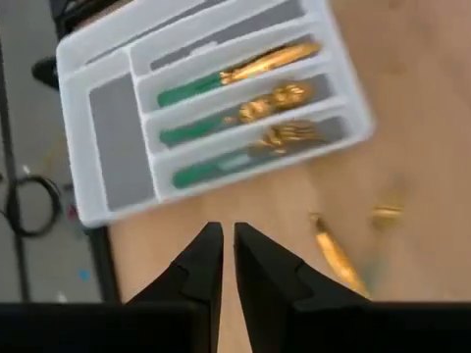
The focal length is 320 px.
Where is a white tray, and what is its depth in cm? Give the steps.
Pixel: (164, 42)
Edges: (66, 128), (341, 42)
Size in the image = √((341 - 66)² + (128 - 42)²) = 288 px
Physical size ≈ 38.7 cm
Depth = focal length × physical size / size in the image = 320 × 38.7 / 288 = 43.0 cm
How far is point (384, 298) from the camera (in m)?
0.343
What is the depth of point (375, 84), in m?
0.373
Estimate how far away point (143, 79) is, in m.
0.439
